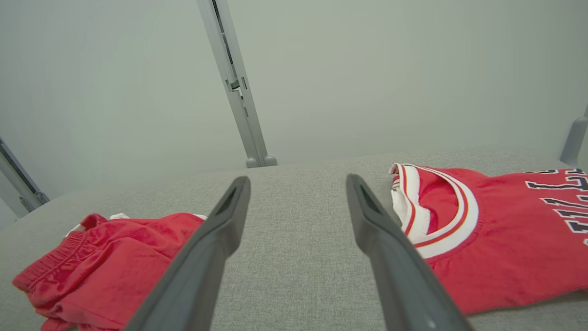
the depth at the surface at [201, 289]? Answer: 6.2 cm.
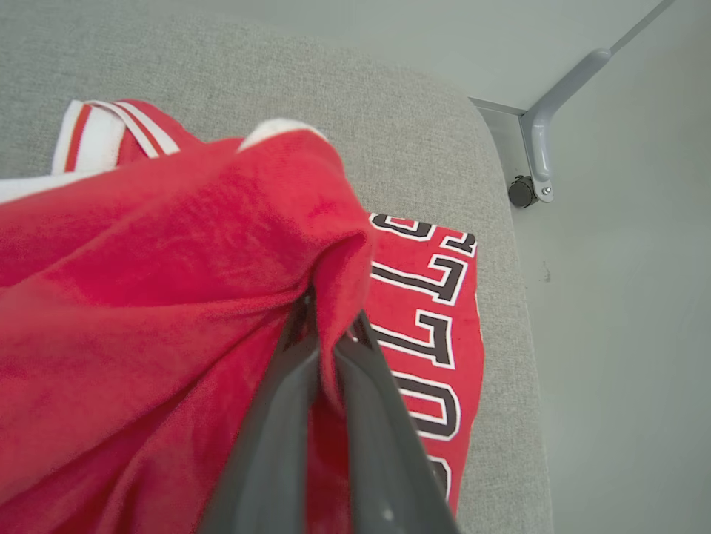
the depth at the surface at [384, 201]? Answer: 23.2 cm.
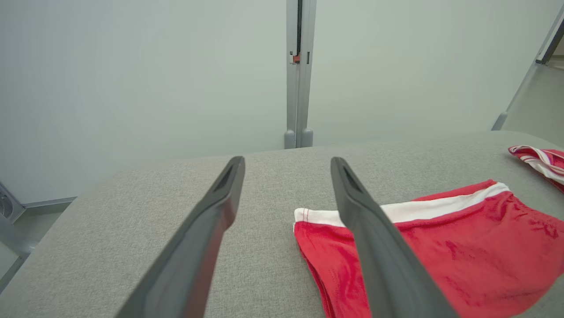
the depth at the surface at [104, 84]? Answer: 57.1 cm.
